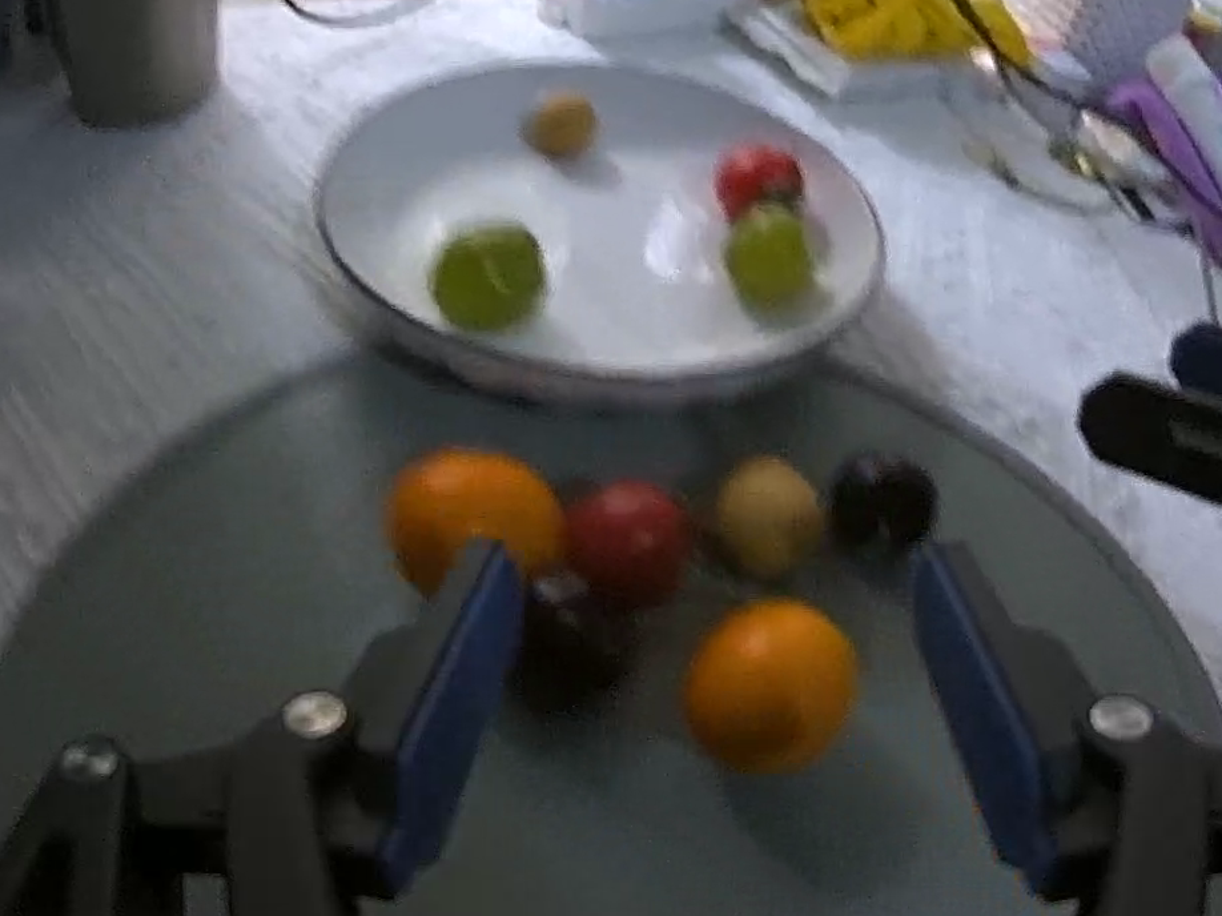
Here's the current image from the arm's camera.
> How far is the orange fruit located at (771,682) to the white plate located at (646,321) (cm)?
~12.6 centimetres
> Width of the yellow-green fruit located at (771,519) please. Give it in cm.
~2.6 centimetres
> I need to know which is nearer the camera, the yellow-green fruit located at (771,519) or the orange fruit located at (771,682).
the orange fruit
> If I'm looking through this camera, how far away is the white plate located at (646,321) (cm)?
~24.2 centimetres
